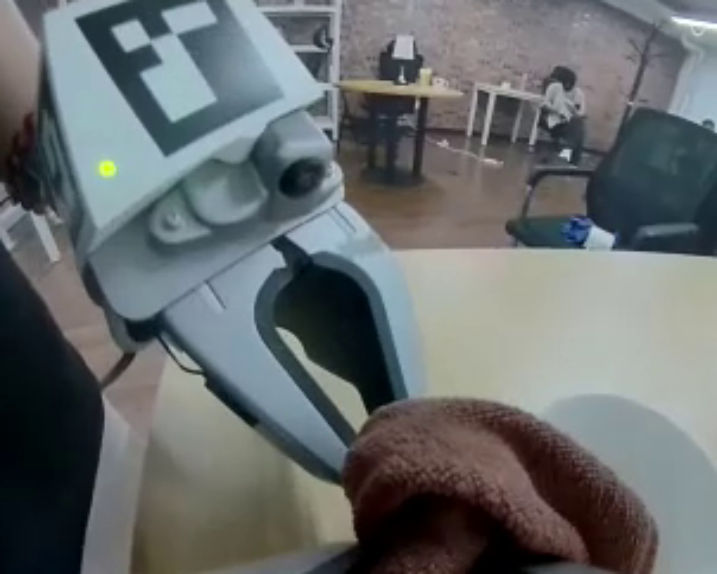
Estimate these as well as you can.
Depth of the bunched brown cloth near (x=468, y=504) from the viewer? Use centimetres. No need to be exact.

8 cm

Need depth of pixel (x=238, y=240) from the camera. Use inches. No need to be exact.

5 in

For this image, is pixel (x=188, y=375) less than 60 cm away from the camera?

yes

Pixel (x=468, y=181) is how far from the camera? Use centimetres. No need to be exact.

313 cm

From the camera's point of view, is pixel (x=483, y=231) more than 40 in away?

yes

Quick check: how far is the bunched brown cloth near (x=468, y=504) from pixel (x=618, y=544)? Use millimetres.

50 mm

